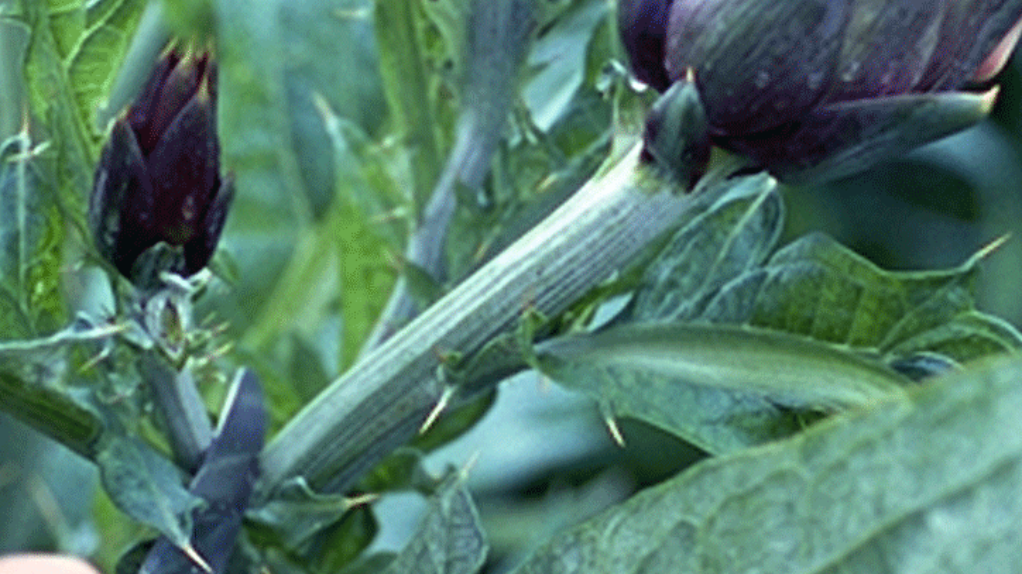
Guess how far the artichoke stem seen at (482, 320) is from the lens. Around 59.3 cm
